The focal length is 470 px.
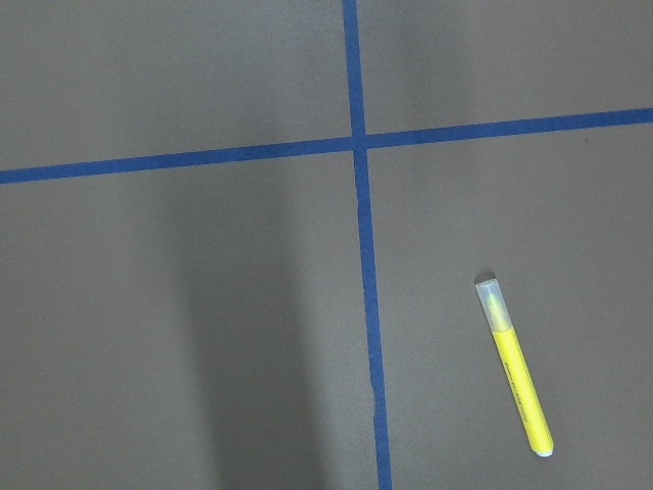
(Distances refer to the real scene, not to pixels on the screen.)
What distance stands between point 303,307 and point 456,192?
142 mm

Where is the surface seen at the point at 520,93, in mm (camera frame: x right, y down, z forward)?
(138, -106, 333)

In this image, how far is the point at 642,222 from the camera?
335 millimetres

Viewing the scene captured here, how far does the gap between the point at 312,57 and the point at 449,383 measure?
261 mm

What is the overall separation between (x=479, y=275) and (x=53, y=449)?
364 mm

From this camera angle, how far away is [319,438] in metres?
0.363

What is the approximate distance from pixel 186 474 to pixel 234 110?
0.938ft

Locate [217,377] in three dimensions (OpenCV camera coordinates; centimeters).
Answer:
(-8.4, 10.4, 36.5)

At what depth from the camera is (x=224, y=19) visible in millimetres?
343

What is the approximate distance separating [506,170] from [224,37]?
0.226 m

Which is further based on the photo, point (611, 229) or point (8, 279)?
point (8, 279)

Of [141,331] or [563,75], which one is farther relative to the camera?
[141,331]

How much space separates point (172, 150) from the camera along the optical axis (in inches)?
13.91

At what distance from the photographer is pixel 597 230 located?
1.107ft

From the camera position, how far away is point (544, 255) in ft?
1.119

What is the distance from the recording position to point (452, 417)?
0.355 m

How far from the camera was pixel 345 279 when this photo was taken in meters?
0.352

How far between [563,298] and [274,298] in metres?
0.213

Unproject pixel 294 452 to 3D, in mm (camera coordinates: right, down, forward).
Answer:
(-25, 163, 366)

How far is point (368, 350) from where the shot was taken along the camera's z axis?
1.166 ft

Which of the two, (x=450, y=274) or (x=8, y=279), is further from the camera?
(x=8, y=279)
